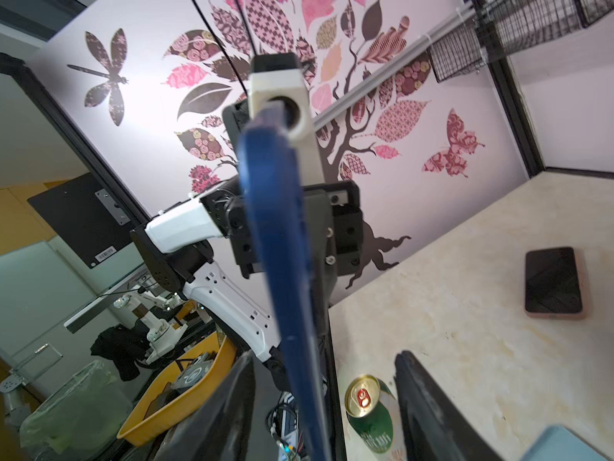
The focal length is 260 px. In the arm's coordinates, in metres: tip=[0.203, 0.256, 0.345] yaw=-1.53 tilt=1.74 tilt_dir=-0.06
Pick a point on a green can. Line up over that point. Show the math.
Green can: pixel (369, 414)
Where the gripper would land: below the picture
Gap right in the picture ≈ -0.066 m
Gap up in the picture ≈ 0.171 m
Picture right, in the arm's axes = (cos(yaw), sin(yaw)) = (cos(-1.53), sin(-1.53)) = (0.041, -0.999)
Picture up, in the arm's axes = (-sin(yaw), cos(yaw)) = (0.999, 0.041)
Move = gap right × picture right + gap up × picture up = -0.066 × (0.041, -0.999) + 0.171 × (0.999, 0.041) = (0.168, 0.073) m
New position = tip + move = (0.203, 0.256) + (0.168, 0.073) = (0.371, 0.329) m
Distance to move = √(0.168² + 0.073²) = 0.183 m
Lined up already (within 0.02 m)? 0.183 ≥ 0.02, so no
